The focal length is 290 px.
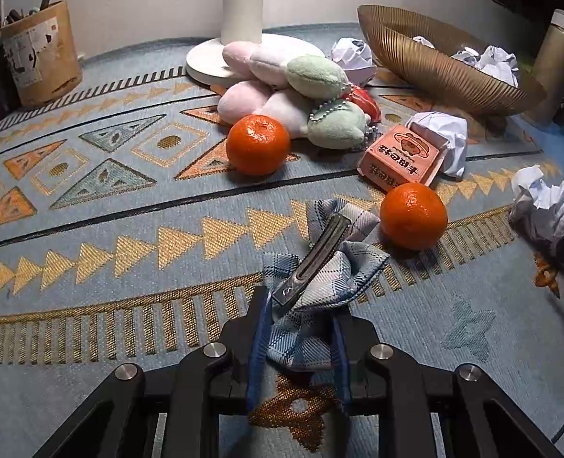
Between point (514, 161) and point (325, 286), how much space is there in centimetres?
28.3

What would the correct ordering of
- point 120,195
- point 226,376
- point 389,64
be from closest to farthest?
1. point 226,376
2. point 120,195
3. point 389,64

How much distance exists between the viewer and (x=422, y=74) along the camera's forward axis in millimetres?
236

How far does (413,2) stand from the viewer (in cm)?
34.4

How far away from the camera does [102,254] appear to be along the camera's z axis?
5.74 inches

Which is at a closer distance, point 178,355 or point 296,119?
point 178,355

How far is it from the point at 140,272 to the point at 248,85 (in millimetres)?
155

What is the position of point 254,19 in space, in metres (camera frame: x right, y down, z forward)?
(-0.034, -0.239, 0.274)

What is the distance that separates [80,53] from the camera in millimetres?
287

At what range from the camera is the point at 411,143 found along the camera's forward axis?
19.0 cm

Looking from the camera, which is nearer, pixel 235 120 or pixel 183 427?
pixel 183 427

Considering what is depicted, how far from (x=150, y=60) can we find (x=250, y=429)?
396 mm

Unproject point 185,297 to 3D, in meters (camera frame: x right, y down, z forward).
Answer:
(-0.048, 0.034, 0.136)

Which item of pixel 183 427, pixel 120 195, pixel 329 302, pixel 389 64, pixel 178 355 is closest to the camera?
pixel 183 427

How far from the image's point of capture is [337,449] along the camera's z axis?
98 millimetres

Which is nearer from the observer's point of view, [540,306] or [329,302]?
[329,302]

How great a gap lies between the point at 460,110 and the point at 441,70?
96 millimetres

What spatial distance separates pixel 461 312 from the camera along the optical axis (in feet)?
0.45

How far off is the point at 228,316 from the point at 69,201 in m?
0.14

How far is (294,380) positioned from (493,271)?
142 mm

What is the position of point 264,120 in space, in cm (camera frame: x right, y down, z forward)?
(-1.1, -6.6, 17.2)

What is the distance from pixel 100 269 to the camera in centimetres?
14.0

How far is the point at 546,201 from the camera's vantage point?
5.78 inches
